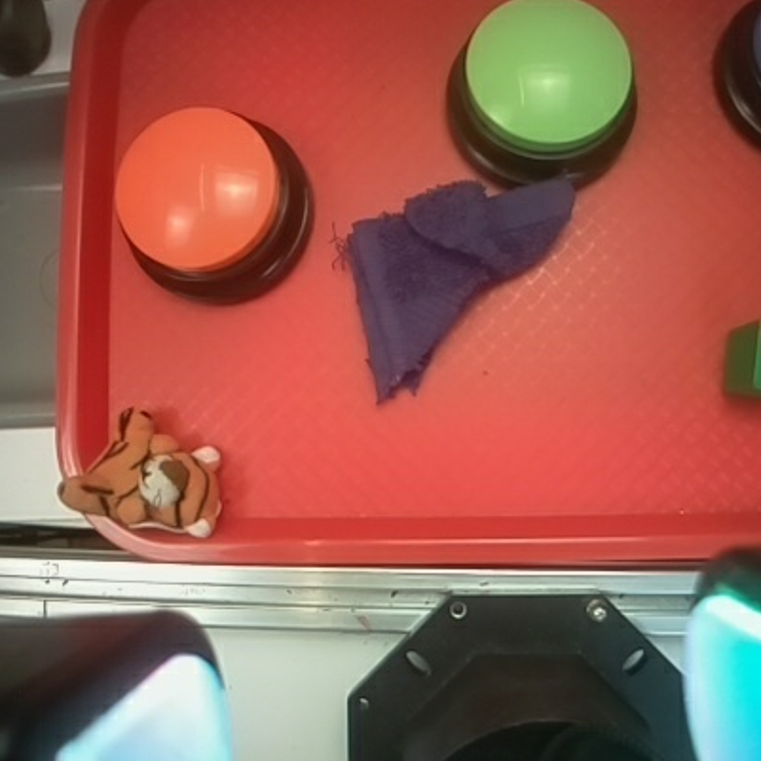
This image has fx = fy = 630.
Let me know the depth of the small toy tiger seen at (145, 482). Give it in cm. 26.2 centimetres
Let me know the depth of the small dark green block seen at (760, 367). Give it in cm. 26.0 centimetres
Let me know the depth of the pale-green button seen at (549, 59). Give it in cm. 26.4 centimetres
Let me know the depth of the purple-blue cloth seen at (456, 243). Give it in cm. 27.1 centimetres
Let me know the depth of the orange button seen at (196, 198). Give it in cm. 26.1 centimetres
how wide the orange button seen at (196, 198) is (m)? 0.072 metres
